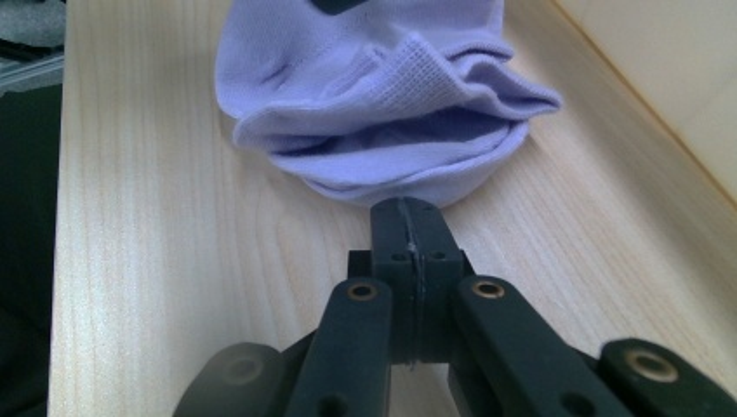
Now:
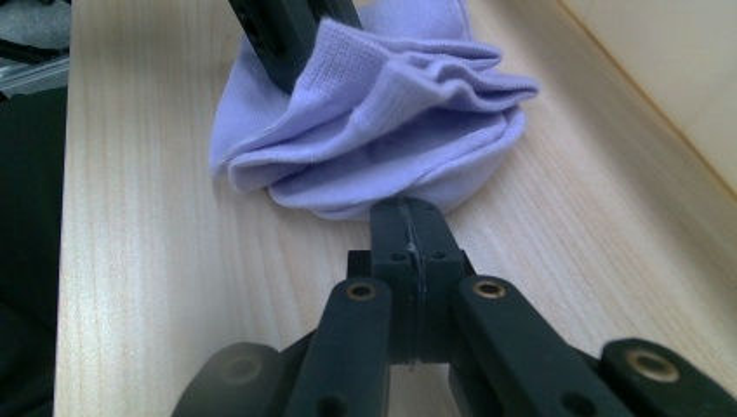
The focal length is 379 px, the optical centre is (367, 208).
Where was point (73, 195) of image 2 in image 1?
[68, 194]
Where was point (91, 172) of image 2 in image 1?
[86, 171]
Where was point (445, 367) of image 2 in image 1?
[445, 367]
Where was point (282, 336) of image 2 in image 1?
[280, 336]
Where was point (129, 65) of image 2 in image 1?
[125, 63]
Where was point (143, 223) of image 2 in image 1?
[139, 222]
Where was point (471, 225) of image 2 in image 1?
[470, 225]
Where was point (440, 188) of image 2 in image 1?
[439, 188]
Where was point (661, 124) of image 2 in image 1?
[656, 126]
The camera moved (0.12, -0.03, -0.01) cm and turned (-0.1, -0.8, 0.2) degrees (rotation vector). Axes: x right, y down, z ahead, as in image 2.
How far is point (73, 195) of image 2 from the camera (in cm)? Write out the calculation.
In image 1: (68, 194)
Lens distortion: small
With the camera's turn undone = (68, 194) rotated by (0.1, 0.8, -0.2) degrees = (76, 195)
Disparity in x = 76 − 73 = 3 px, too small to triangulate
Depth by eye ≈ 13.0 cm
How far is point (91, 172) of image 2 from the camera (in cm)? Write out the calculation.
In image 1: (86, 171)
Lens distortion: small
With the camera's turn undone = (86, 171) rotated by (0.1, 0.8, -0.2) degrees = (94, 172)
Disparity in x = 94 − 91 = 3 px, too small to triangulate
Depth by eye ≈ 13.5 cm
